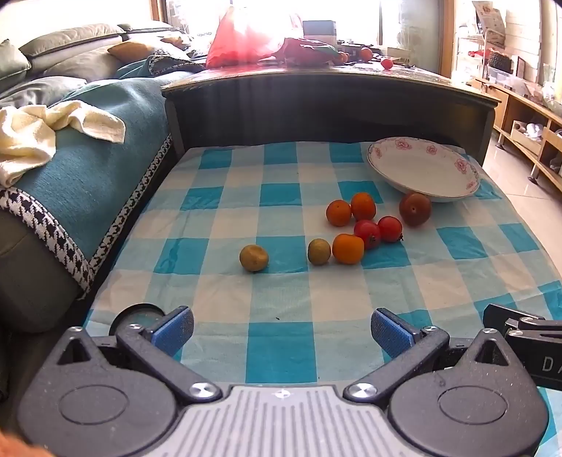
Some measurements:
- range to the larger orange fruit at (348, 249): 26 centimetres
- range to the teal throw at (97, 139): 27 centimetres
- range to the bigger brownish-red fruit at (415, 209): 29 centimetres
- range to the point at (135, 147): 34 centimetres
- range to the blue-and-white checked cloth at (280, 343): 21 centimetres
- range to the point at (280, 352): 20 centimetres
